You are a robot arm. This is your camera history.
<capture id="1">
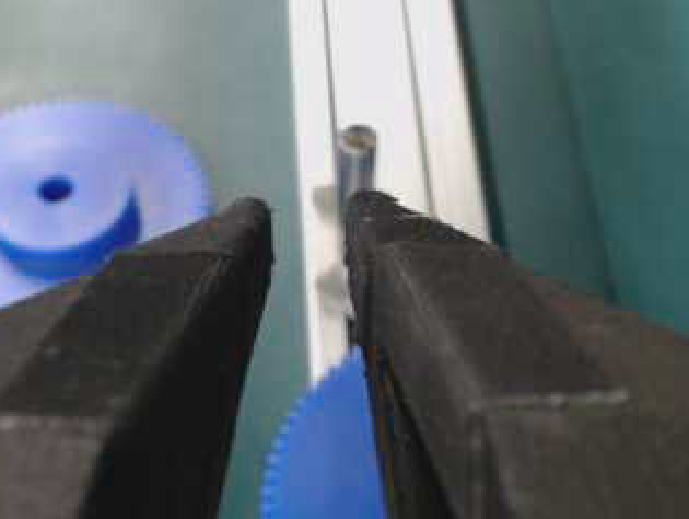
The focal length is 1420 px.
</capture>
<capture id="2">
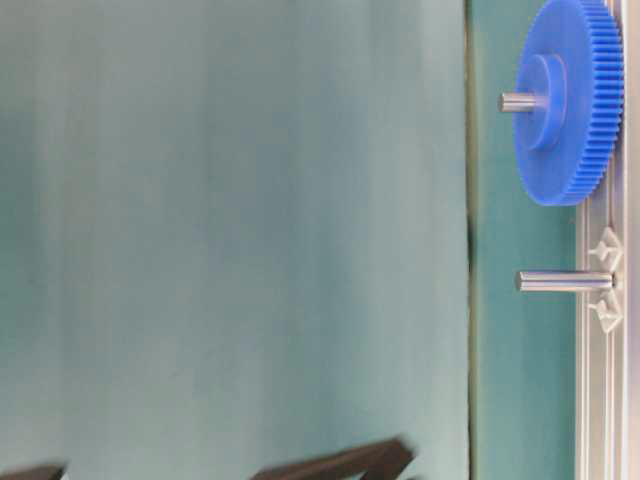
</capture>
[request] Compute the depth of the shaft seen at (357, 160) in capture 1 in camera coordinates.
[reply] 402 millimetres
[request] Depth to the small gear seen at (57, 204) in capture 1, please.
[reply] 458 millimetres
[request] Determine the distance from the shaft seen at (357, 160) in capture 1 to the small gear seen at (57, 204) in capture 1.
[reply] 112 millimetres
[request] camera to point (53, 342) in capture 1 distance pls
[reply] 99 millimetres
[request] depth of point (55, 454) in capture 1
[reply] 78 millimetres
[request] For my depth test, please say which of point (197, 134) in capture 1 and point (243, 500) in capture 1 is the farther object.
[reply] point (197, 134) in capture 1
